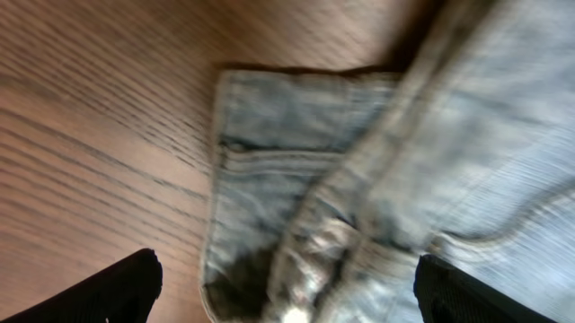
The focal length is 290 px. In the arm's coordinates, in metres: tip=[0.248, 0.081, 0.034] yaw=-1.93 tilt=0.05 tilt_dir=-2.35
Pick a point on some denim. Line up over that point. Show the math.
Denim: pixel (384, 169)
Spot straight below the gripper: (282, 193)
Offset right in the picture ≈ 0.044 m
Offset up in the picture ≈ 0.013 m
Picture right, in the arm's axes = (cos(yaw), sin(yaw)) = (cos(-1.93), sin(-1.93)) = (-0.352, -0.936)
Picture up, in the arm's axes = (-sin(yaw), cos(yaw)) = (0.936, -0.352)
Move = offset right × picture right + offset up × picture up = 0.044 × (-0.352, -0.936) + 0.013 × (0.936, -0.352) = (-0.003, -0.046) m
Target = tip + move = (0.248, 0.081) + (-0.003, -0.046) = (0.245, 0.035) m
Distance to move = √((-0.003)² + (-0.046)²) = 0.046 m
Already lined up (within 0.02 m)? 0.046 ≥ 0.02, so no
